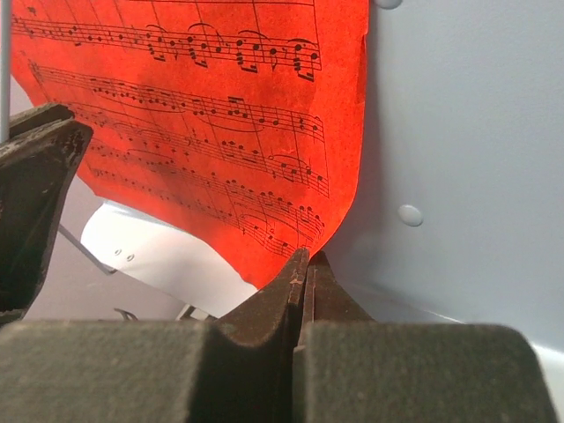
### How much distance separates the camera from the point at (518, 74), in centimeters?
I'd say 8cm.

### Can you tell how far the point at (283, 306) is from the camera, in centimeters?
Close to 9cm.

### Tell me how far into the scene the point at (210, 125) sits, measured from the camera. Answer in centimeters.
I'd say 15cm.

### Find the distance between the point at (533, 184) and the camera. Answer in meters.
About 0.09m.

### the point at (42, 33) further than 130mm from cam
Yes

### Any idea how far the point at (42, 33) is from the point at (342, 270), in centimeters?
I get 17cm.

